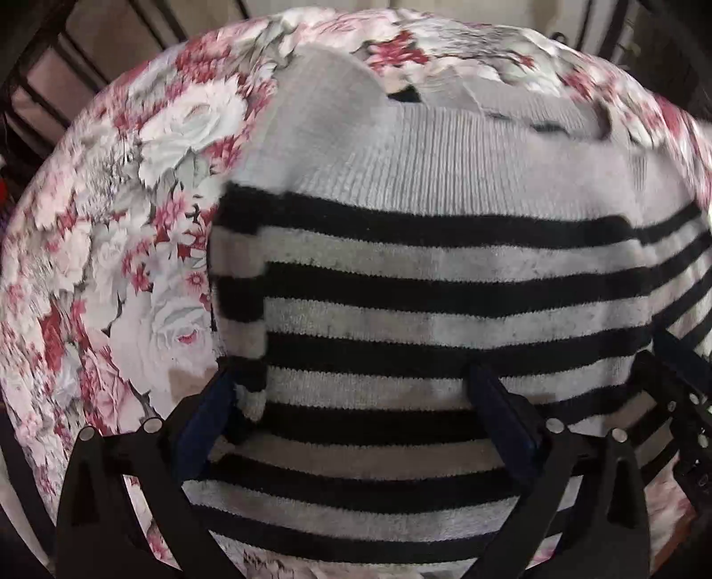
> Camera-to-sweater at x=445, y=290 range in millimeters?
109
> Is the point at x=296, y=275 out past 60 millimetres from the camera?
yep
